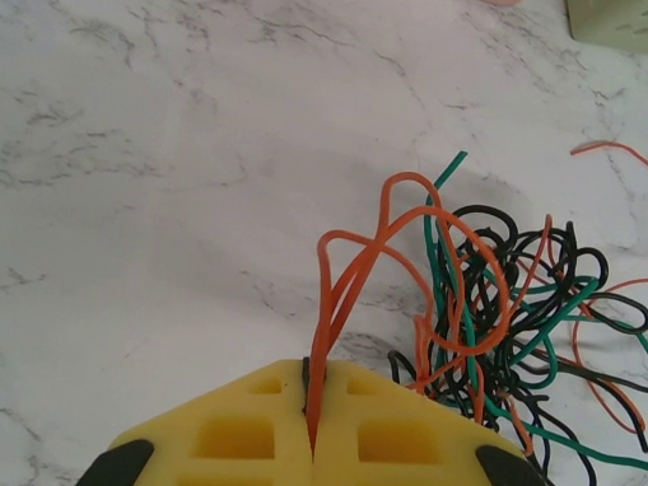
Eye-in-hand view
> How far is the point at (611, 146) from the point at (481, 1)? Use centimeters. Number only.
11.6
> State how much farther from the camera the point at (590, 220) is than the point at (357, 327). Use centimeters. Number only.
6.2
> How far is the point at (611, 146) from where the picture was taken? Use centimeters. Number only.
29.8
> How far apart are the point at (357, 327) and the point at (590, 220) in real space, point to point? Use centimeters. Number only.
15.7
> Now determine: the point at (112, 420) or the point at (228, 70), which is farther from the camera?
point at (228, 70)
